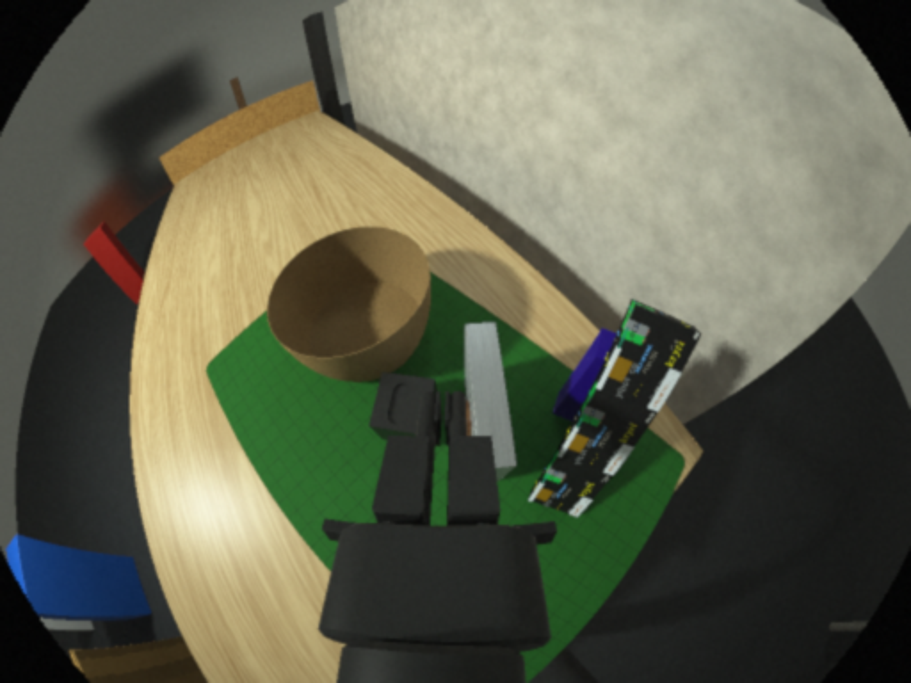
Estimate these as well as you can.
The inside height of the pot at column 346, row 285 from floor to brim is 10.5 centimeters.
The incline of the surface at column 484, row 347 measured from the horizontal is 0°.
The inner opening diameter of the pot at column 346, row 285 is 22.2 centimeters.
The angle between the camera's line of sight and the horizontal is 59°.
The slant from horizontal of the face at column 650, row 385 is 57°.
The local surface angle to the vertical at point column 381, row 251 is 8°.
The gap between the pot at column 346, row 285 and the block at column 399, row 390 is 1.1 centimeters.
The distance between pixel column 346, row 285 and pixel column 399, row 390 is 24.9 centimeters.
